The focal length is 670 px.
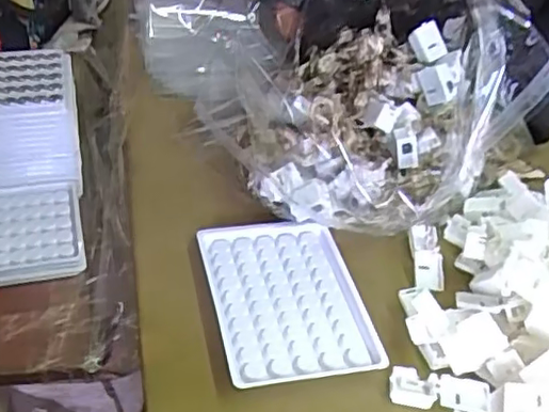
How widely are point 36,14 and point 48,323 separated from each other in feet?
1.107

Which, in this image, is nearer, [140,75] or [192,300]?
[192,300]

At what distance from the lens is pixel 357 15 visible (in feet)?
1.791

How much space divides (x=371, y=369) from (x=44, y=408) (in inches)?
36.47

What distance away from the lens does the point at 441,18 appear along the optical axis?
51.0cm

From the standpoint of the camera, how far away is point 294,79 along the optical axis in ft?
1.669

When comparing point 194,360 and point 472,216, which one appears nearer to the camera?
point 194,360

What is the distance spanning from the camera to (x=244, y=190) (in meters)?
0.505

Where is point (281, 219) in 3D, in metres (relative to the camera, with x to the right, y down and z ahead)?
(0.005, 0.010, 0.487)

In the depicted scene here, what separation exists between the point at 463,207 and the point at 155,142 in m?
0.246

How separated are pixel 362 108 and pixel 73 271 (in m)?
0.240

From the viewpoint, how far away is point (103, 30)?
2.349 feet

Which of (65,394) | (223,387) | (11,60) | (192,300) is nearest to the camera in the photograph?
(223,387)

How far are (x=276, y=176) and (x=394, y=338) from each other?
0.133 m

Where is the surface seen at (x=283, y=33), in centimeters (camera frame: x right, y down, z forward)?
(0.7, -14.5, 57.7)

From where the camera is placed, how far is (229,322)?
415mm

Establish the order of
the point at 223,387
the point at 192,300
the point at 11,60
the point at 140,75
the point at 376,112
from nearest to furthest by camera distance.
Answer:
the point at 223,387
the point at 192,300
the point at 376,112
the point at 11,60
the point at 140,75

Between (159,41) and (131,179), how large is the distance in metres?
0.168

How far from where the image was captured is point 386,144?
49.8cm

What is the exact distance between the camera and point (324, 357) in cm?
40.1

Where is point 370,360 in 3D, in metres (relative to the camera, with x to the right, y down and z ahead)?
(0.057, 0.092, 0.401)

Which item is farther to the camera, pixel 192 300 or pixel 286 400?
pixel 192 300

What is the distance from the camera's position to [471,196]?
52.9 centimetres
